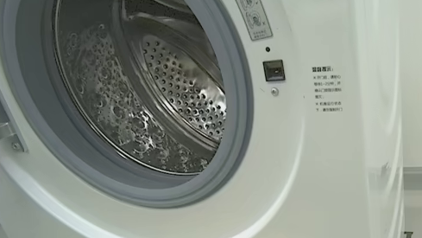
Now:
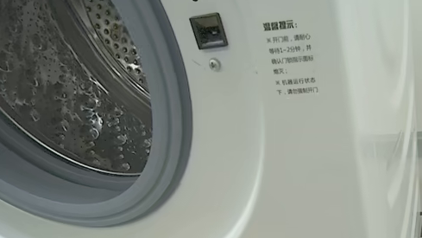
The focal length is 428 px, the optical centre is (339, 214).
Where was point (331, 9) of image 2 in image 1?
[355, 61]
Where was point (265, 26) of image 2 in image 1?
[313, 69]
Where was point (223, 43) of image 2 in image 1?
[282, 78]
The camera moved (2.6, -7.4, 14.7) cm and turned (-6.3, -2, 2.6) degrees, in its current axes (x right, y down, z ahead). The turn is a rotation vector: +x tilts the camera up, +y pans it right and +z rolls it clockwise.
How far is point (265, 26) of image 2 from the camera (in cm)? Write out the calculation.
Same point in image 1: (313, 69)
Lens distortion: small
Without the rotation = (313, 69) rotated by (6.3, 2, -2.6) degrees = (319, 16)
Parallax in x = 319 - 265 = 54 px
Pixels from centre = 319 - 339 = -20 px
Depth = (focal length * move right - pixels from centre * move ahead) / parallax = (428 * 2.6 - (-20) * 14.7) / 54 = (1112.8 - (-294)) / 54 = 1406.8 / 54 = 26.1 cm
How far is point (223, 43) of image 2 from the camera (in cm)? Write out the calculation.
Same point in image 1: (282, 78)
Lens distortion: small
Without the rotation = (282, 78) rotated by (6.3, 2, -2.6) degrees = (288, 27)
Parallax in x = 288 - 223 = 65 px
Pixels from centre = 288 - 339 = -51 px
Depth = (focal length * move right - pixels from centre * move ahead) / parallax = (428 * 2.6 - (-51) * 14.7) / 65 = (1112.8 - (-749.7)) / 65 = 1862.5 / 65 = 28.7 cm
